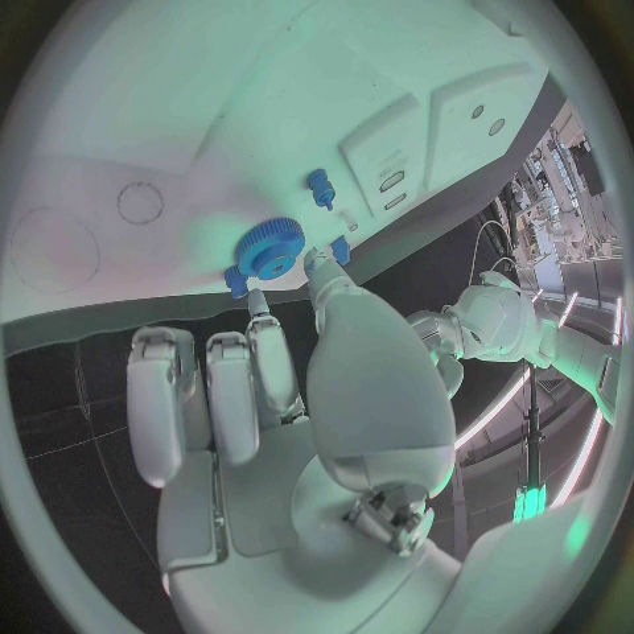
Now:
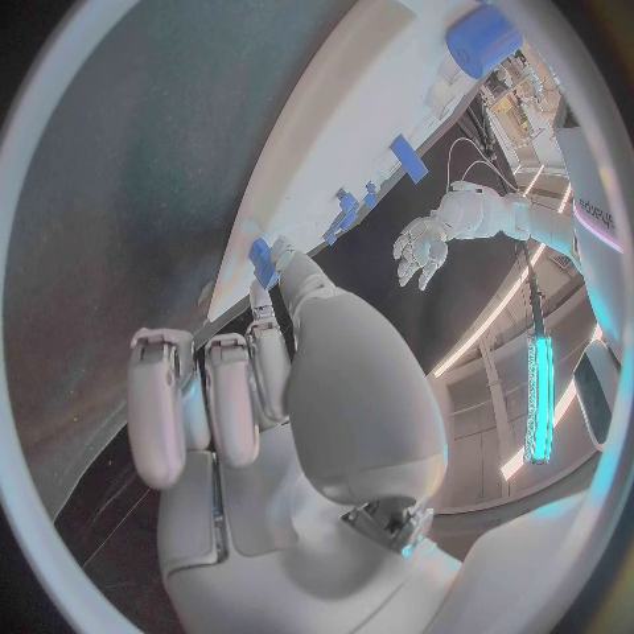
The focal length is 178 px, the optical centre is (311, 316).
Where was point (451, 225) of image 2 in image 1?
[480, 337]
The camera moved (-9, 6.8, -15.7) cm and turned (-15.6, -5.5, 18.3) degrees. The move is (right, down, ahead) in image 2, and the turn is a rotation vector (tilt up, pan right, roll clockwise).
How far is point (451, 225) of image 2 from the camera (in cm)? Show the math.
Match in image 1: (480, 337)
Lens distortion: too large to triangulate
Depth ≈ 28.7 cm
